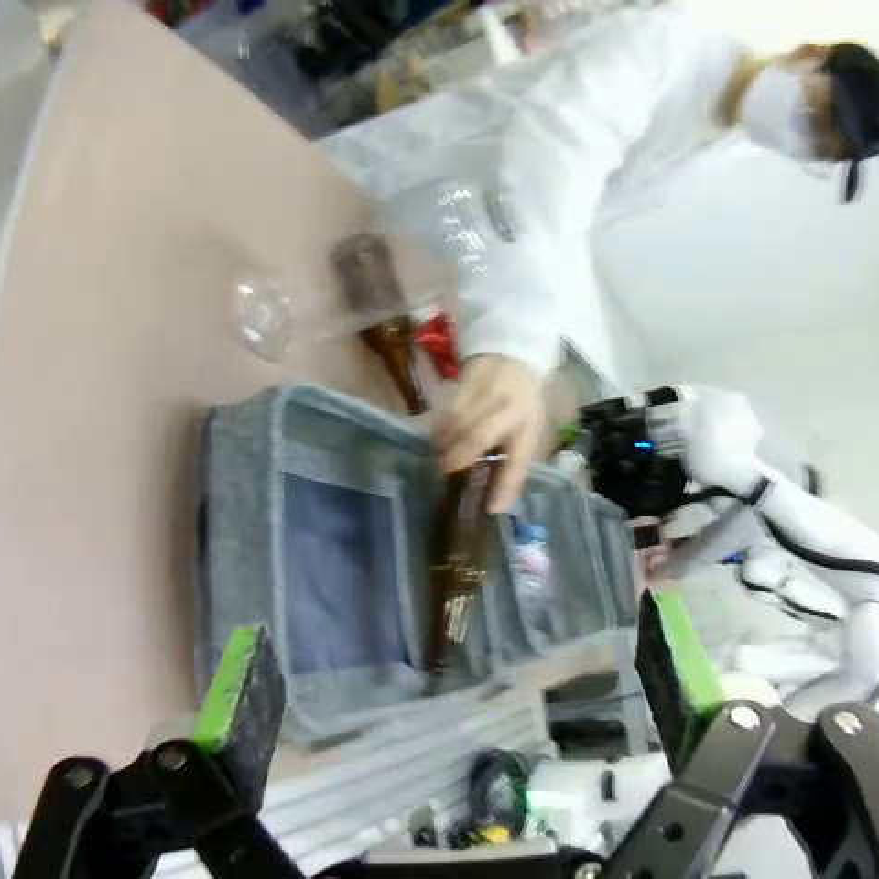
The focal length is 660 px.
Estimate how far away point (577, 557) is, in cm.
88.9
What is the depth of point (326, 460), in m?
0.55
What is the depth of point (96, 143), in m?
0.39
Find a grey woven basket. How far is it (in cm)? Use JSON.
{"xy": [321, 486], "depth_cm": 54.0}
